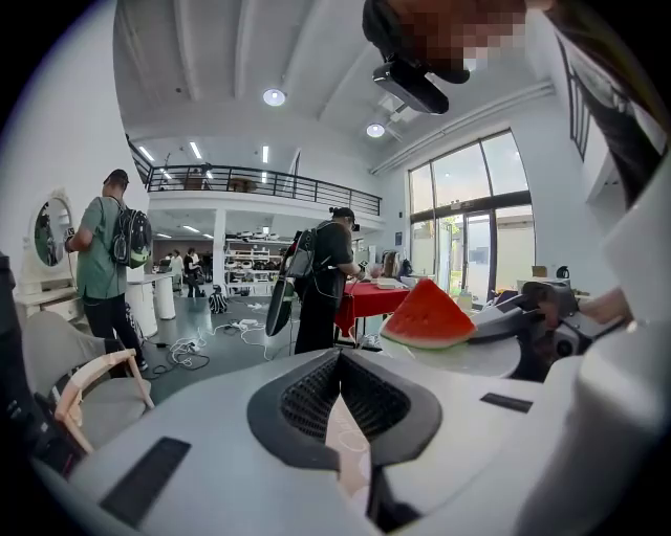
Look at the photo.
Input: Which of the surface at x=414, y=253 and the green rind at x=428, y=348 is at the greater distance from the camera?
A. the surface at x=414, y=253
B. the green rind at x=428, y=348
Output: A.
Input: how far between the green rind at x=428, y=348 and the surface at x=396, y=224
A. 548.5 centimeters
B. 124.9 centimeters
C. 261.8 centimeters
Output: A.
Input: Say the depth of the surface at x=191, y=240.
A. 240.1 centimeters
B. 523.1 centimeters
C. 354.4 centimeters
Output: B.
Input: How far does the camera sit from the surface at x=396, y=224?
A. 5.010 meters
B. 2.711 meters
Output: A.
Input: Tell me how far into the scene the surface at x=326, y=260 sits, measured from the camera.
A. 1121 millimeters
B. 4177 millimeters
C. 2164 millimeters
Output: A.
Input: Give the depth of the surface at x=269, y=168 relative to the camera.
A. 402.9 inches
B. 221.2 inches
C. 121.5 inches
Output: B.
